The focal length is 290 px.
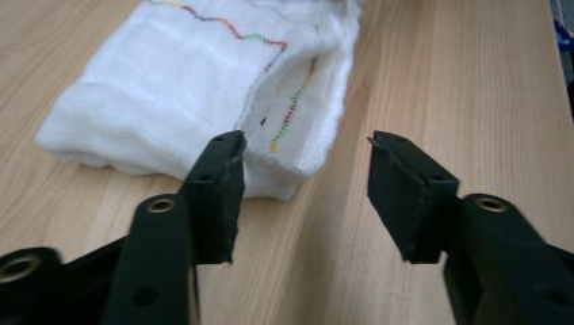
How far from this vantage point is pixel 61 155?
15.0 centimetres

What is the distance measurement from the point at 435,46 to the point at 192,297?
0.217 meters

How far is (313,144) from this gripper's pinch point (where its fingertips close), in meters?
0.029

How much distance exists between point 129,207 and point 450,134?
0.180 metres

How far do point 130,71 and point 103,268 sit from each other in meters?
0.117

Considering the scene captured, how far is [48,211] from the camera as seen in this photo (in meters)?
0.149

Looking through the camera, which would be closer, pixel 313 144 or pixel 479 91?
pixel 313 144

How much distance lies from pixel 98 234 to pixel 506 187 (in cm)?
20.9

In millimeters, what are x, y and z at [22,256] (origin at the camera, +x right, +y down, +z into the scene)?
(-55, 20, 61)

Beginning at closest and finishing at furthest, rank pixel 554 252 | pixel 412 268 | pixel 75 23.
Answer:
pixel 554 252, pixel 412 268, pixel 75 23

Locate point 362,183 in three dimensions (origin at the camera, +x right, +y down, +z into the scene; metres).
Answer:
(0.039, 0.011, 0.154)

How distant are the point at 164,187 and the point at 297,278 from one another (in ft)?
0.270

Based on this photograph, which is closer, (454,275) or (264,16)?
(454,275)

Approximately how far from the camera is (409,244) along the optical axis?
0.268 feet

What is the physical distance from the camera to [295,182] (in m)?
0.137

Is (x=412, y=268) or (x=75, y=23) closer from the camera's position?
(x=412, y=268)

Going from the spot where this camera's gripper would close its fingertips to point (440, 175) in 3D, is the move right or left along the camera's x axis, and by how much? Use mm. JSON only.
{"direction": "right", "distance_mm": 30}

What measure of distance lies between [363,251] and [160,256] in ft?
0.339

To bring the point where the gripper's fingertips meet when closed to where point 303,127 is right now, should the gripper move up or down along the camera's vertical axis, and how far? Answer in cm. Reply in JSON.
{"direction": "up", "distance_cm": 1.9}

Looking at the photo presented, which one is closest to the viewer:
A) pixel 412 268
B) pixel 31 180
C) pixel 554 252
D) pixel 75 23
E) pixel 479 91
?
pixel 554 252

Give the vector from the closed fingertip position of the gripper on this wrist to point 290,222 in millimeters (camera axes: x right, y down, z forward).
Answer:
(-8, 28, 34)

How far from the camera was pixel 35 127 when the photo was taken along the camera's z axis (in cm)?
17.3

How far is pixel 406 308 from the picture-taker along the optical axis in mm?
127

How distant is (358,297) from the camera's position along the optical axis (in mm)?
129

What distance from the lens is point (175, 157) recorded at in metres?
0.136

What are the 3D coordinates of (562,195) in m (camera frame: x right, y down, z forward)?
(0.141, 0.017, 0.150)

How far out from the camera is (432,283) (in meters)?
0.131
